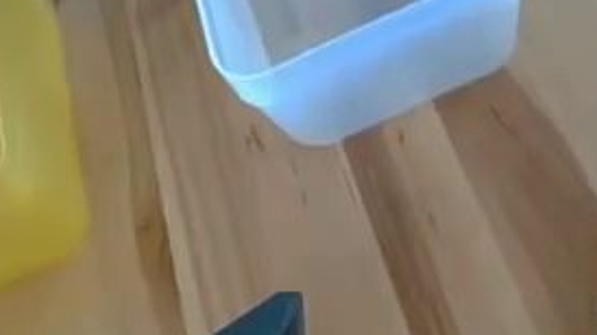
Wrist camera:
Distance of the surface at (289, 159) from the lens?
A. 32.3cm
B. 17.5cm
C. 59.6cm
A.
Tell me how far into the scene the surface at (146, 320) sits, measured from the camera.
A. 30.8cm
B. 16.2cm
A.
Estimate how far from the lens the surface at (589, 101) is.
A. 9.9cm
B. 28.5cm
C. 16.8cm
B.
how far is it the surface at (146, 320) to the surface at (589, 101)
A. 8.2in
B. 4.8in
A.
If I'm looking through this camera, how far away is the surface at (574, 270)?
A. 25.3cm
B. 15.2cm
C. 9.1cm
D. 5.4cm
A.
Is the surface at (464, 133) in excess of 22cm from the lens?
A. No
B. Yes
B.
